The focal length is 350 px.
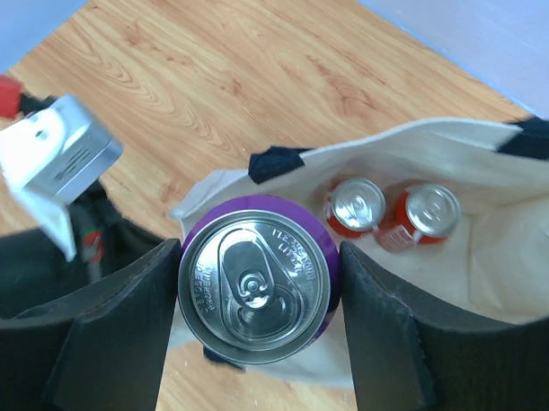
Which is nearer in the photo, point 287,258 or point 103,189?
point 287,258

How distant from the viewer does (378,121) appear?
0.50 metres

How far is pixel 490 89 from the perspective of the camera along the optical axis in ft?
1.68

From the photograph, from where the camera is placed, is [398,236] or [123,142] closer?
[398,236]

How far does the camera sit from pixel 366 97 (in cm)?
50.9

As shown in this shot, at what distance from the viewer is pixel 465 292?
17.16 inches

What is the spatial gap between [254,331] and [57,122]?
128 mm

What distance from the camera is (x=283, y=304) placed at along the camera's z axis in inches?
4.98

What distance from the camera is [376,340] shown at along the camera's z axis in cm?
9.2

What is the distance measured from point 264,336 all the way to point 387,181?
30.6 cm

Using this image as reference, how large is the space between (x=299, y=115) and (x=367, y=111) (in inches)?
3.85

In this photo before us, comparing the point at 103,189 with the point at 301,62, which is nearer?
the point at 103,189

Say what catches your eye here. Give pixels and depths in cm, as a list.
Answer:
- purple can (258,283): 12.6 cm

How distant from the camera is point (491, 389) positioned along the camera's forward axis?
0.05 metres

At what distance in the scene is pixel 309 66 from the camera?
0.52 metres

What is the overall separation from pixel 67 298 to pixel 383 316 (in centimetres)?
7.8

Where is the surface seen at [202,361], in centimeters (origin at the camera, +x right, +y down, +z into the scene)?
(-8.7, 18.9, 42.2)

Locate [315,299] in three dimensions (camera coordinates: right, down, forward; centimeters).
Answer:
(1.5, 3.4, 12.5)
